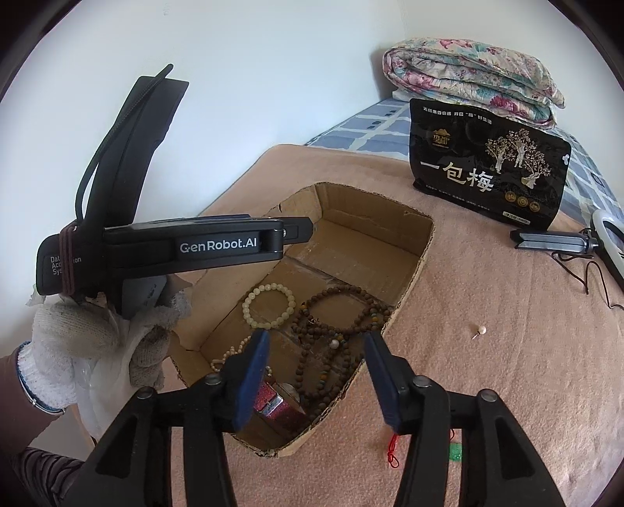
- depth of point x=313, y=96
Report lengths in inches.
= 21.7
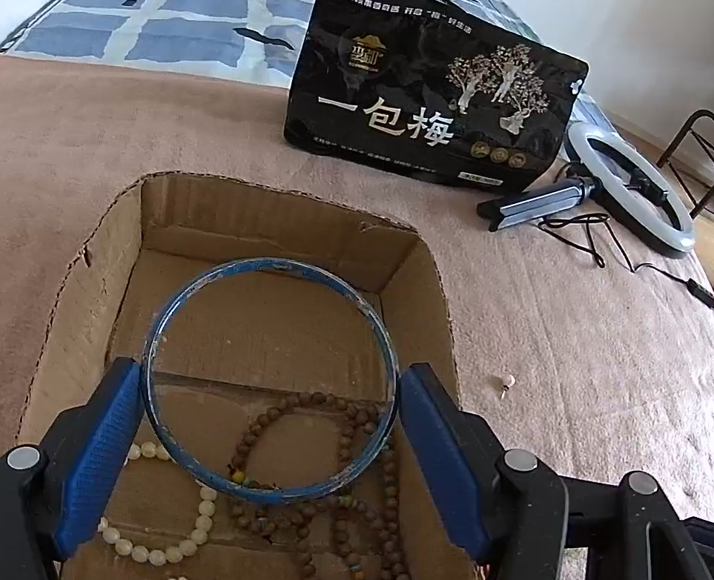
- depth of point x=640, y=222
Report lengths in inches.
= 19.0
